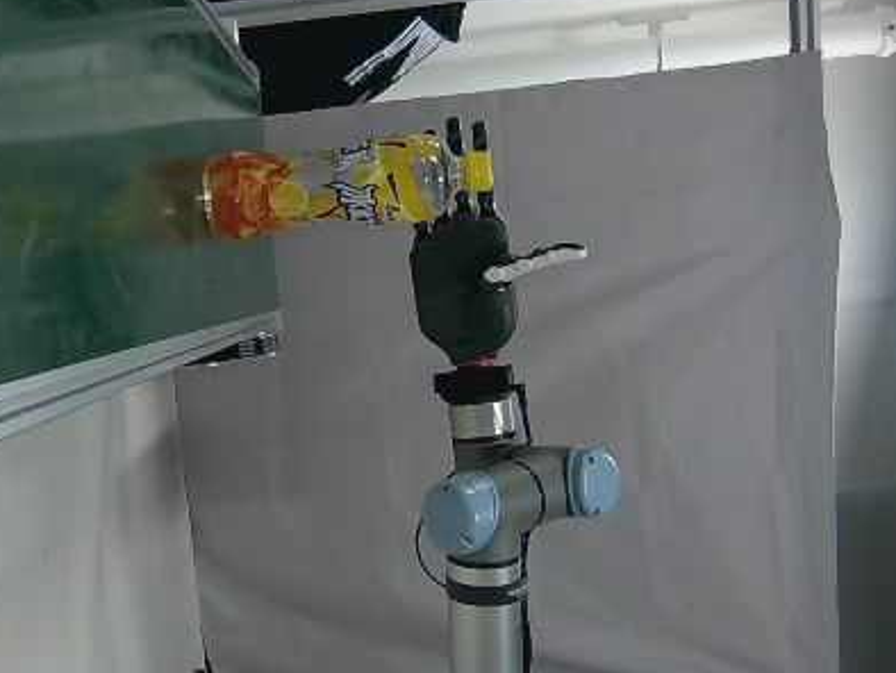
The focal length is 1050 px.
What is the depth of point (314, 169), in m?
0.867
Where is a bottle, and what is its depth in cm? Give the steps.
Position in the image: (385, 180)
Opposite edges: (328, 152), (335, 222)
Apparent size = sqrt((335 - 328)^2 + (222 - 152)^2) = 70 px
Real size ≈ 5.8 cm
Distance = focal length * real size / apparent size = 1050 * 5.8 / 70 = 87.0 cm
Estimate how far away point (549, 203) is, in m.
1.440
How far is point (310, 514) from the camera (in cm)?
153.5
